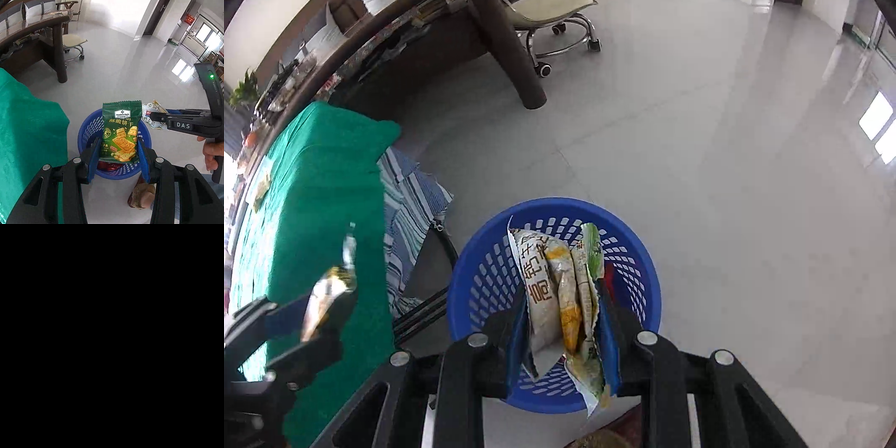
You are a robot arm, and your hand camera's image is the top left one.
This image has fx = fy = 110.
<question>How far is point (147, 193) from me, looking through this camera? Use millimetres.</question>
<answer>That's 359 millimetres.</answer>
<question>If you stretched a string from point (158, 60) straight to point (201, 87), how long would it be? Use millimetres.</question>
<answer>Around 1061 millimetres, point to point.</answer>
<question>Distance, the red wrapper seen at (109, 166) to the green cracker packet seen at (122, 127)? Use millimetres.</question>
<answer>402 millimetres or so.</answer>
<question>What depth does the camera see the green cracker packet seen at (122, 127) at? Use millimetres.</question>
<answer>Depth: 116 millimetres.</answer>
